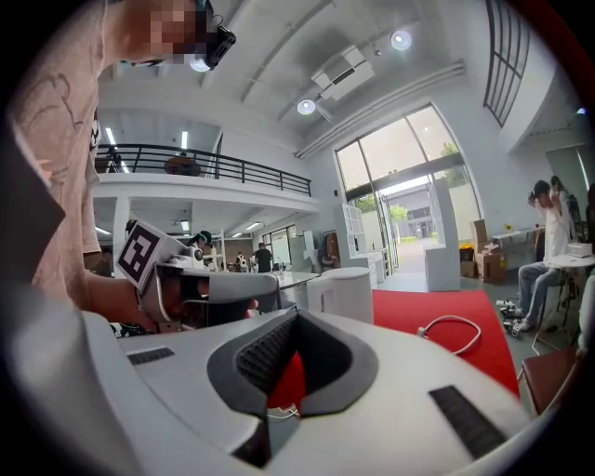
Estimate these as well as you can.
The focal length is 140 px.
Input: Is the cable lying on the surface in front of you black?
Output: No, it's white.
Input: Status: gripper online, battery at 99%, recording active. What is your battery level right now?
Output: 99%
Input: How much distance separates the camera from the point at x=342, y=293?
Output: ~0.28 meters.
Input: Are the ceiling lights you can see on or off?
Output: They're on.
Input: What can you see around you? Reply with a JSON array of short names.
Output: ["gripper", "red table surface", "white cable", "black-and-white square marker", "people", "cardboard boxes", "balcony railing", "large windows", "ceiling lights"]
Input: Given the surface at x=312, y=247 and the surface at x=243, y=172, return the one farther from the camera.
Output: The surface at x=312, y=247.
